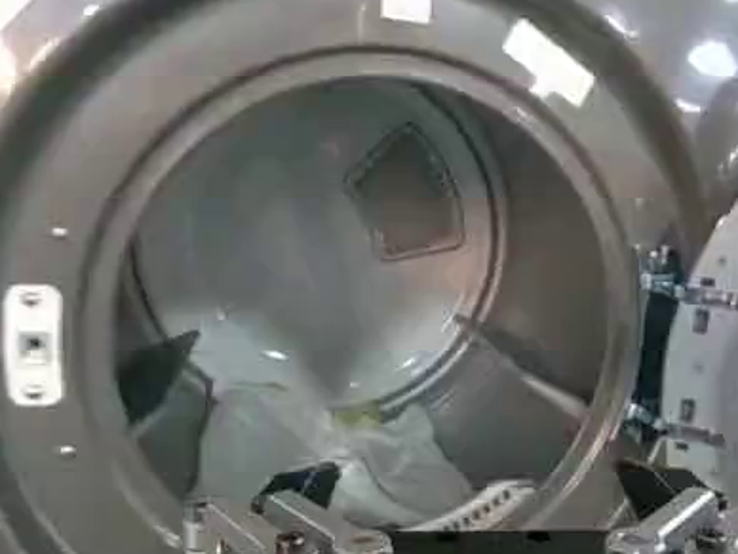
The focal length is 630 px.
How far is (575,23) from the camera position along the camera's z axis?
0.22 m

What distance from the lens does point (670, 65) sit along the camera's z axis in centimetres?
22.9

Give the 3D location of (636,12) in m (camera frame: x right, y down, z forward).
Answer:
(0.100, -0.099, 0.225)

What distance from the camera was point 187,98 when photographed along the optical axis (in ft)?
0.71

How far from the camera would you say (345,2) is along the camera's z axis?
0.712 ft

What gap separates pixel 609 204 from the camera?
231 millimetres

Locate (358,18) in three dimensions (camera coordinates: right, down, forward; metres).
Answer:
(-0.003, -0.089, 0.218)

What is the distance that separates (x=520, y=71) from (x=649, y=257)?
0.09 m

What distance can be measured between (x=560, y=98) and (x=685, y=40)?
5.8 cm

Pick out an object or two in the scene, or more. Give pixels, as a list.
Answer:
- pale fabric (299,448)

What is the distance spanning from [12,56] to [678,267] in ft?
0.78

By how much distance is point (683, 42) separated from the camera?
0.23 metres

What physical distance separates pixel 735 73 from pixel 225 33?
19.3 centimetres

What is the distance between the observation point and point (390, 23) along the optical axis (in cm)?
21.9

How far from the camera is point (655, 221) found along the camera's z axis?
23.2 centimetres
